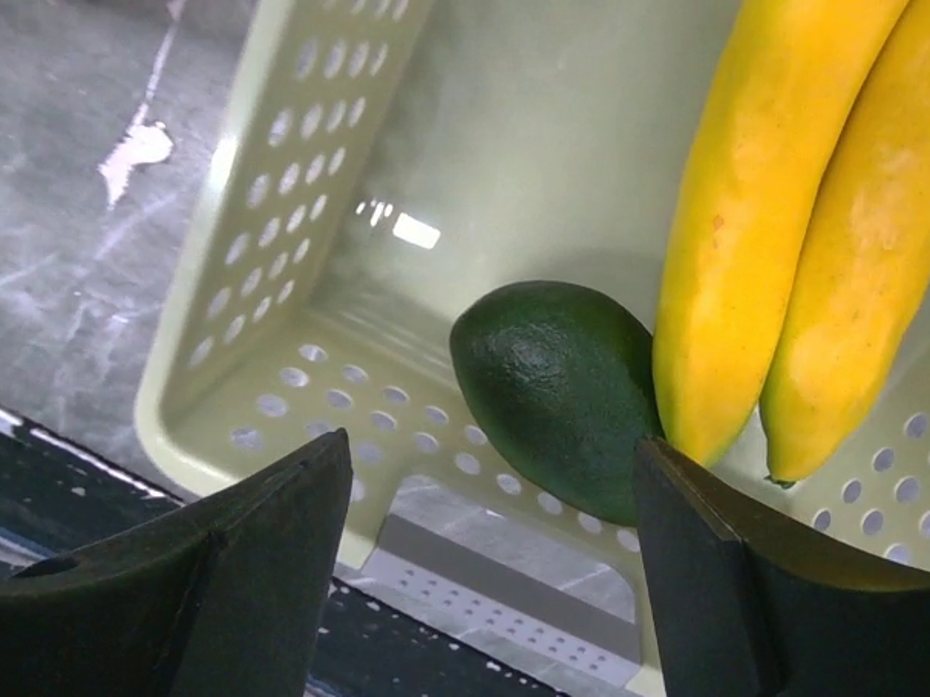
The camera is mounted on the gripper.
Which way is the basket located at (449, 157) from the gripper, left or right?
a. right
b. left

b. left

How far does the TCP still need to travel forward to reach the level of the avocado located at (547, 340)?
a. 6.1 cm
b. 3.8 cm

b. 3.8 cm

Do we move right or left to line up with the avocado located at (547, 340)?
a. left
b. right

b. right

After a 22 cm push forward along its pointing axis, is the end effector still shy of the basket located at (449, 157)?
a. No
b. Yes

a. No

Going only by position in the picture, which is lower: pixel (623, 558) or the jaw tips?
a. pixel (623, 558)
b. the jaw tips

a. pixel (623, 558)

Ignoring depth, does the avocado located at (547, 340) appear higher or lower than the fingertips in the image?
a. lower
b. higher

b. higher

